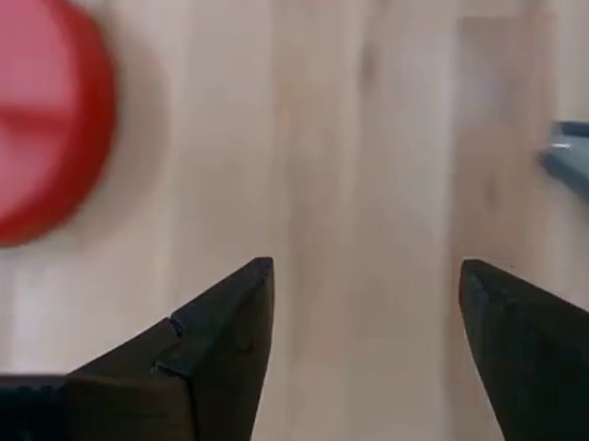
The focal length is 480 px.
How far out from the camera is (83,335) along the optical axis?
25.4 centimetres

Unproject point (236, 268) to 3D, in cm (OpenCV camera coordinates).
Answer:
(-2.8, 2.3, 23.6)

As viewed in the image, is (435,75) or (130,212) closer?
(435,75)

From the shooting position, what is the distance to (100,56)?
0.806 feet

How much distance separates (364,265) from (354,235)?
1.5 centimetres

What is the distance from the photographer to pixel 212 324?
0.247ft

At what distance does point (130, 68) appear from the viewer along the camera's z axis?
0.26 metres

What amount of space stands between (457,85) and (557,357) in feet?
0.57

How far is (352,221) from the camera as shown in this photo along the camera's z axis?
22.4cm

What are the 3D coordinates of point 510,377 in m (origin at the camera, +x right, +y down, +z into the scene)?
(0.038, 0.028, 0.082)

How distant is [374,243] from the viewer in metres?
0.22

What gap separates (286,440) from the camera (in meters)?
0.23

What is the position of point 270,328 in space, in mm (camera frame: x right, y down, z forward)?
(-5, 23, 102)

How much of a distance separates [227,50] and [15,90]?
0.345 feet

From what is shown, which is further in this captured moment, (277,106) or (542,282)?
(277,106)

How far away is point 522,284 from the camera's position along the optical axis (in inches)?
3.49

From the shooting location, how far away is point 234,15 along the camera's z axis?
24.4 cm

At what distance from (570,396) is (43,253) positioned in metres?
0.26

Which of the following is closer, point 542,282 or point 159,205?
point 542,282

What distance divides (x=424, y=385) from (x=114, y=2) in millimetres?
253

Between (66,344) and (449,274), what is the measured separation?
197 mm
